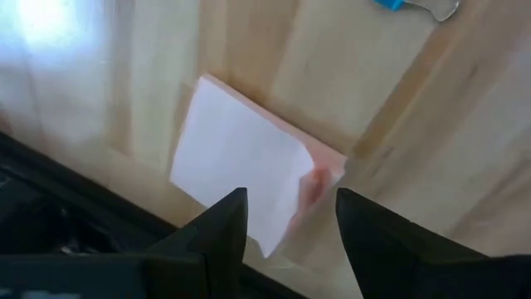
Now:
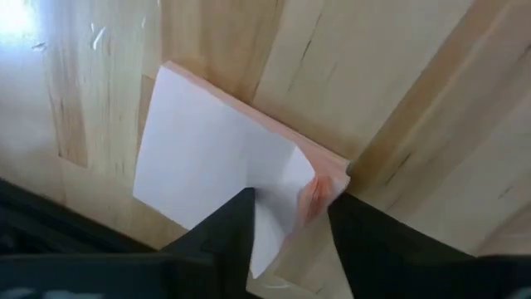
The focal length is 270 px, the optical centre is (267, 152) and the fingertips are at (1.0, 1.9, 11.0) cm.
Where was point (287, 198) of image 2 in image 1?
[293, 182]
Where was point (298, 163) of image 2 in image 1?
[302, 156]
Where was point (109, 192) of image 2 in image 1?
[146, 177]
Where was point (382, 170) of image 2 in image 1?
[369, 162]
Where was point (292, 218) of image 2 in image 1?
[295, 201]
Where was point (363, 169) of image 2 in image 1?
[355, 160]
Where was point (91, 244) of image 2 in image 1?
[127, 220]
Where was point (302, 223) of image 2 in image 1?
[304, 205]
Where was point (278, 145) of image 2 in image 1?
[287, 142]
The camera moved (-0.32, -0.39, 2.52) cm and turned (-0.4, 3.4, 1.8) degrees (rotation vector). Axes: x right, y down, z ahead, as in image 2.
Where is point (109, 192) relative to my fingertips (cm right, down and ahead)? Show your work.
Same point in image 1: (146, 177)
Lens distortion: small
Without the rotation = (146, 177) rotated by (0.4, -3.4, -1.8) degrees = (127, 180)
Shift in x = 127 - 109 = 18 px
Pixels from centre = 127 - 267 = -140 px
Depth = (focal length * move right - pixels from centre * move ahead) / shift = (270 * (-0.32) - (-140) * 2.52) / 18 = (-86.4 - (-352.8)) / 18 = 266.4 / 18 = 14.8 cm
Right of the camera = (x - centre x) * depth / focal length = (109 - 267) * 14.8 / 270 = -8.7 cm
Down from the camera = (y - centre y) * depth / focal length = (192 - 152) * 14.8 / 270 = 2.2 cm
From the fingertips = (right, down, depth) - fingertips = (-8.7, 2.2, 14.8) - (1.0, 1.9, 11.0) = (-9.7, 0.3, 3.8) cm
Between the fingers? no
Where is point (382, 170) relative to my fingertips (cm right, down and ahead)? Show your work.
Same point in image 1: (369, 162)
Lens distortion: small
Without the rotation = (369, 162) rotated by (0.4, -3.4, -1.8) degrees = (351, 157)
Shift in x = 351 - 382 = -31 px
Pixels from centre = 351 - 267 = 84 px
Depth = (focal length * move right - pixels from centre * move ahead) / shift = (270 * (-0.32) - 84 * 2.52) / (-31) = (-86.4 - 211.68) / (-31) = -298.08 / (-31) = 9.6 cm
Right of the camera = (x - centre x) * depth / focal length = (382 - 267) * 9.6 / 270 = 4.1 cm
Down from the camera = (y - centre y) * depth / focal length = (170 - 152) * 9.6 / 270 = 0.6 cm
From the fingertips = (right, down, depth) - fingertips = (4.1, 0.6, 9.6) - (1.0, 1.9, 11.0) = (3.1, -1.3, -1.4) cm
Between the fingers? maybe
